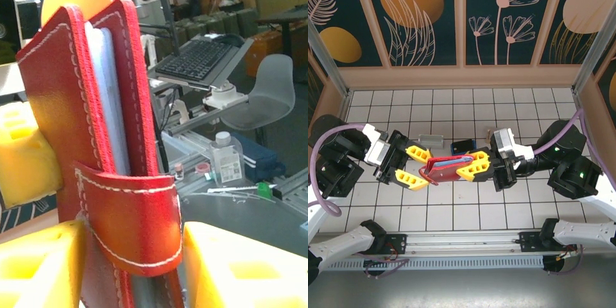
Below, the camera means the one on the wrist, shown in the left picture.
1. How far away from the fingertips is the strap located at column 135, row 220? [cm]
The fingertips are 1.6 centimeters from the strap located at column 135, row 220.
